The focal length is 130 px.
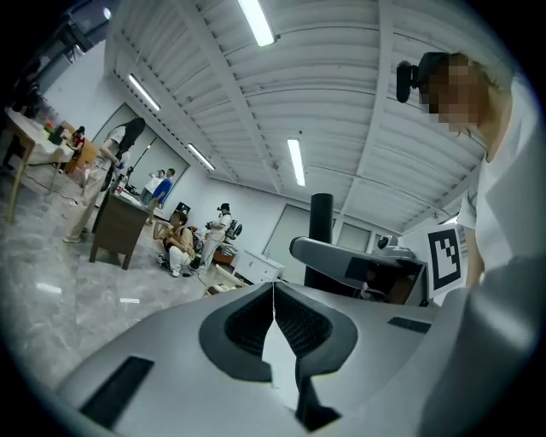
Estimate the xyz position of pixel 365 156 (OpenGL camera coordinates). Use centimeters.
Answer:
(133.3, 90.6, -149.7)

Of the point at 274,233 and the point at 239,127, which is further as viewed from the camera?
the point at 274,233

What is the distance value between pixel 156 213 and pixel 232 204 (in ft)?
9.698

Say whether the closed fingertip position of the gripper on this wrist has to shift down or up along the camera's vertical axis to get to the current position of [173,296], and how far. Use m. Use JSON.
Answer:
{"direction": "down", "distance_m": 0.846}

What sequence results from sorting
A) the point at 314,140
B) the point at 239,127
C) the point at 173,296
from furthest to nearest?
the point at 239,127, the point at 314,140, the point at 173,296

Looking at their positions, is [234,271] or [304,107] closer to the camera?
[304,107]

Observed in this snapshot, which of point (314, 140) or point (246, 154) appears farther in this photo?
point (246, 154)

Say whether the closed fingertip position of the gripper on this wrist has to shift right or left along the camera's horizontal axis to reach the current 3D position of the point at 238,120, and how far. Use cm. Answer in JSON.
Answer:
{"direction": "left", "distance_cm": 67.0}

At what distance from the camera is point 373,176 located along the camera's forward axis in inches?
74.43

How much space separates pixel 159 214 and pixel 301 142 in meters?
5.221

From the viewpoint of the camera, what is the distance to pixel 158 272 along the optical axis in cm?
138.0

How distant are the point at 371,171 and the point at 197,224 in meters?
5.414

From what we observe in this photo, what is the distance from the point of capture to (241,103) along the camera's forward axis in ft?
5.253

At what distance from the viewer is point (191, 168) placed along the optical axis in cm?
447.7

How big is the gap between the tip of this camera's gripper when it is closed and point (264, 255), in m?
3.607

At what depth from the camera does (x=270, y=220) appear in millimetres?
3924

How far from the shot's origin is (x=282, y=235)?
12.117ft

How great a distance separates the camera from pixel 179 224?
172.8cm

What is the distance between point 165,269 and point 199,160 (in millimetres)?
4557

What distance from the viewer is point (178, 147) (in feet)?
12.312

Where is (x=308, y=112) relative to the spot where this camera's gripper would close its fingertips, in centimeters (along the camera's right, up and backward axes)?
(50.3, 157.5, -136.2)

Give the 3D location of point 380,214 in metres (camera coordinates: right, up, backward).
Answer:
(2.661, 0.129, -2.609)

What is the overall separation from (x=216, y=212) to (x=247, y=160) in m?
2.292

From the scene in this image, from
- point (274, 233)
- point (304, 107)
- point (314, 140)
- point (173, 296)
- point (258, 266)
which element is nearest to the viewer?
point (173, 296)

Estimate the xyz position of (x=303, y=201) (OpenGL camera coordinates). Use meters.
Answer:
(0.886, 0.539, -3.587)

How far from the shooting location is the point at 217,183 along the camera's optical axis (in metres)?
5.056

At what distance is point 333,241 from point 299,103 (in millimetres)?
3036
